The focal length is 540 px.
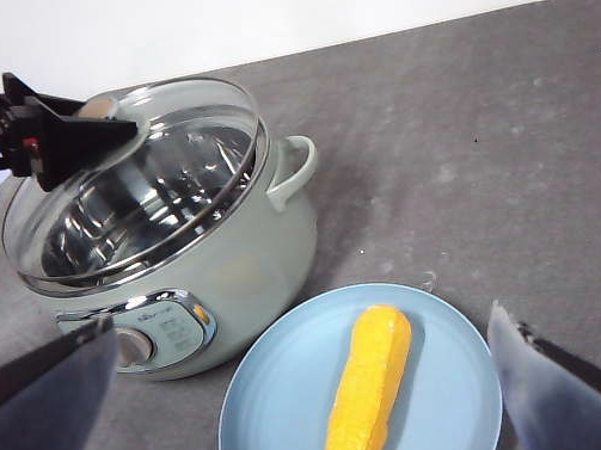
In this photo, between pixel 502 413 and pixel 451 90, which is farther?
pixel 451 90

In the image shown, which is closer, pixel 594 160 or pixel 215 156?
pixel 594 160

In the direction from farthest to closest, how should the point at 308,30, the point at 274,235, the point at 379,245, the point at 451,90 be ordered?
the point at 308,30
the point at 451,90
the point at 379,245
the point at 274,235

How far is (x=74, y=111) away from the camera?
478mm

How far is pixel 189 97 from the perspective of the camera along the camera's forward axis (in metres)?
0.524

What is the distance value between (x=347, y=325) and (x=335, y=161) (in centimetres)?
24.7

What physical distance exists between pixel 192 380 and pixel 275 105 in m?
0.443

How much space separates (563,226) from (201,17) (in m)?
0.679

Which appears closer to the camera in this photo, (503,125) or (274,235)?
(274,235)

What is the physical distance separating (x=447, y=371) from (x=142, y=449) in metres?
0.247

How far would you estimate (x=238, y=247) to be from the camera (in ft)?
1.315

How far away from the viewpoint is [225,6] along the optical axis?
862 millimetres

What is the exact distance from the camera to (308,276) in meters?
0.507

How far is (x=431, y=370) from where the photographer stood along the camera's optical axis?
387 millimetres

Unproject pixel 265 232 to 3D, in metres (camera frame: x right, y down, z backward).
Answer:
(-0.027, 0.006, -0.419)

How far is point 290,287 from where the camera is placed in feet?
1.488

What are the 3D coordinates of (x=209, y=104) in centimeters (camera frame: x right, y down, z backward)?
(-8.7, -11.6, -51.8)

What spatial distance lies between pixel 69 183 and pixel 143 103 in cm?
10.5

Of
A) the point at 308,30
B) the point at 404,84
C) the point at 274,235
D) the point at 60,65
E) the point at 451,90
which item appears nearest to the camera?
the point at 274,235

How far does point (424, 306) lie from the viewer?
0.414m

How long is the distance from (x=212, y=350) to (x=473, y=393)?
0.646 feet

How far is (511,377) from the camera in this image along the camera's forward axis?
0.119 m

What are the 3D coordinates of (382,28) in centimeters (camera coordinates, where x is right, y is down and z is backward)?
(12.5, -29.9, -81.7)
